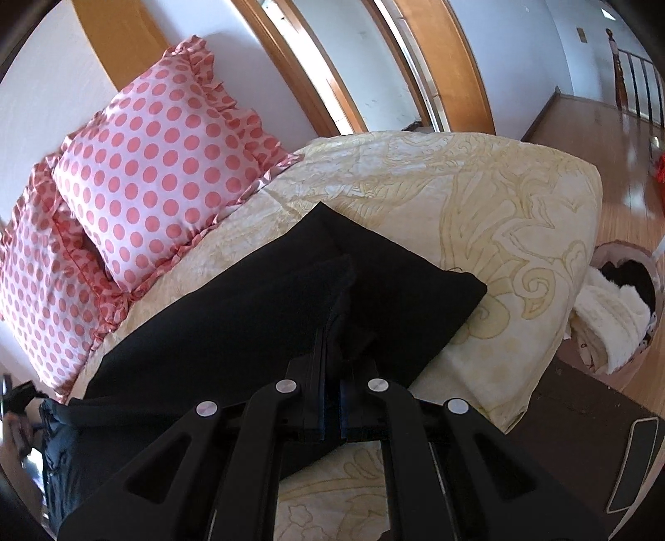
Given 3 metres, is the spot at pixel (346, 73) nearer the camera than that? Return a boolean. -> true
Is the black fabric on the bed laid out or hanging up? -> Laid out on the bed
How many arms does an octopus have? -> An octopus has eight arms.
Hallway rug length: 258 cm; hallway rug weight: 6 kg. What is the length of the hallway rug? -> 258 cm
How far does the camera sit from the spot at pixel (495, 379)? In m, please. -> 0.080 metres, roughly.
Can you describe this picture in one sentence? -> A dark gripper points at a black piece of fabric lying on a bed with a cream patterned cover and pink polka-dot pillows, with a wooden floor and a basket off to the right.
Compared with the spot at pixel (268, 272), is the cream bedspread near (478, 217) closer to the camera? Return a boolean. -> true
